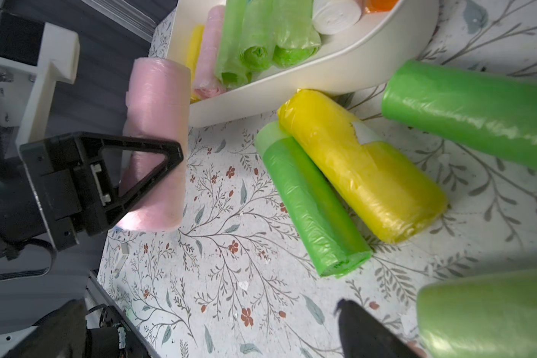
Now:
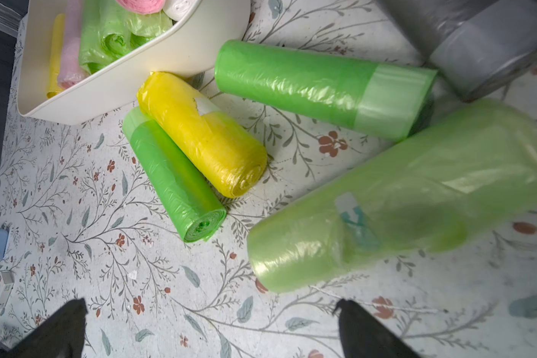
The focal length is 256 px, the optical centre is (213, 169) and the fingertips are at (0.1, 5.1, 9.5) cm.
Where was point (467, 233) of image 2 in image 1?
out of view
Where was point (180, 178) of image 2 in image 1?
[322, 206]
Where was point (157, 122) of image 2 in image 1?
[298, 141]
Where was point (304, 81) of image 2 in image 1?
out of view
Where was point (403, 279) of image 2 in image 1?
out of view
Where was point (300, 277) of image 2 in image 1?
out of view
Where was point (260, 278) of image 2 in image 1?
[434, 356]
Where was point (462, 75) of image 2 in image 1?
out of view
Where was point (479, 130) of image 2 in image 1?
out of view
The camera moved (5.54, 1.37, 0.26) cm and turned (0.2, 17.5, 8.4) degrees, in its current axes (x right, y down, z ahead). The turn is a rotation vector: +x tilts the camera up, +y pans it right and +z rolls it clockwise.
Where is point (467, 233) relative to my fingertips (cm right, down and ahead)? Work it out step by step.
In image 1: out of view, so can't triangulate
Depth ≈ 11.3 cm
Right of the camera = (x − centre x) × depth ÷ focal length = (467 − 213) × 11.3 ÷ 256 = 11.2 cm
Down from the camera = (y − centre y) × depth ÷ focal length = (233 − 169) × 11.3 ÷ 256 = 2.8 cm
From the fingertips = (right, down, depth) − fingertips = (11.2, 2.8, 11.3) − (0.1, 5.1, 9.5) = (11.1, -2.3, 1.8) cm
Between the fingers? no
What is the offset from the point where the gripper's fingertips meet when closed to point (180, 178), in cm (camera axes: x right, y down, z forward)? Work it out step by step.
In image 1: (322, 206)
Lens distortion: small
Without the rotation = (322, 206) rotated by (-0.2, -17.5, -8.4) degrees = (242, 194)
Parallax in x = 242 − 180 = 62 px
Pixels from centre = 242 − 213 = 29 px
Depth = (focal length × move right − pixels from centre × move ahead) ÷ parallax = (256 × 5.54 − 29 × 0.26) ÷ 62 = (1418.24 − 7.54) ÷ 62 = 1410.7 ÷ 62 = 22.8 cm
Right of the camera = (x − centre x) × depth ÷ focal length = (180 − 213) × 22.8 ÷ 256 = -2.9 cm
Down from the camera = (y − centre y) × depth ÷ focal length = (178 − 169) × 22.8 ÷ 256 = 0.8 cm
From the fingertips = (right, down, depth) − fingertips = (-2.9, 0.8, 22.8) − (0.1, 5.1, 9.5) = (-3.0, -4.3, 13.3) cm
Between the fingers? no
